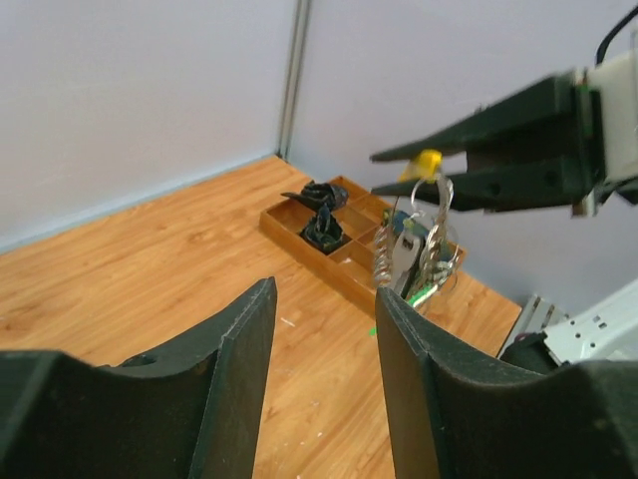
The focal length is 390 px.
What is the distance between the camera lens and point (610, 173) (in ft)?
0.656

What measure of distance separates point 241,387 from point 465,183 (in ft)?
0.644

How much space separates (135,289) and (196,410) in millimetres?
639

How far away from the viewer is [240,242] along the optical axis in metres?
0.768

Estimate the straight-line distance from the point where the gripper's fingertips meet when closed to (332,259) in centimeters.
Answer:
58.6

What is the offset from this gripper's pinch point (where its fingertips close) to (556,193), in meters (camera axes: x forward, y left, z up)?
(0.058, -0.125, 0.045)

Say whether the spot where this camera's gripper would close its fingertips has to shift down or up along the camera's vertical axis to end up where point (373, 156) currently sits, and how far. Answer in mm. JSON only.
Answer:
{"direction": "up", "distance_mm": 80}

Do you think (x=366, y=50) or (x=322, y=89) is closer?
(x=366, y=50)

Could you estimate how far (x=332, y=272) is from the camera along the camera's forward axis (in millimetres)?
711

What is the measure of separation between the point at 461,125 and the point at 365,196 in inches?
26.29

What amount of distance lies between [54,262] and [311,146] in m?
0.644

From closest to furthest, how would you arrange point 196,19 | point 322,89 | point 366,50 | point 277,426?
point 277,426 < point 196,19 < point 366,50 < point 322,89

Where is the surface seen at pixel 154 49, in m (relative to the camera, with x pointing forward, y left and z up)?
(0.682, 0.303, 0.342)

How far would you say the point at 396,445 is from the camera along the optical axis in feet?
0.339

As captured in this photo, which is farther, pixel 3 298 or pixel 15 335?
pixel 3 298

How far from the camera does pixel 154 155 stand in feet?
2.610

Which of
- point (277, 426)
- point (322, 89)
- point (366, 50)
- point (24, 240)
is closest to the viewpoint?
point (277, 426)

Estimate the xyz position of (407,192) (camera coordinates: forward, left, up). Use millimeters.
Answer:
(254, -53, 33)

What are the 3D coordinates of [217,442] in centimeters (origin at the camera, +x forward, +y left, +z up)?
(7.6, 2.1, -3.9)

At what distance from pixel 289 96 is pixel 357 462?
2.748 ft

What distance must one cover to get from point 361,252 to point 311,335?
0.690 feet

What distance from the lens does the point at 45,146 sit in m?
0.627

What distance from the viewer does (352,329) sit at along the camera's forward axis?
2.160 feet

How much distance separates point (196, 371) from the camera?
0.216 feet

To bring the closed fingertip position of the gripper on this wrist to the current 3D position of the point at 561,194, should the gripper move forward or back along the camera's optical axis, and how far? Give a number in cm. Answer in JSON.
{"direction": "forward", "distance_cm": 5.5}

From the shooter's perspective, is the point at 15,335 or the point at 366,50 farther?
the point at 366,50

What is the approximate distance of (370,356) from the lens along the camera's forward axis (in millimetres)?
624
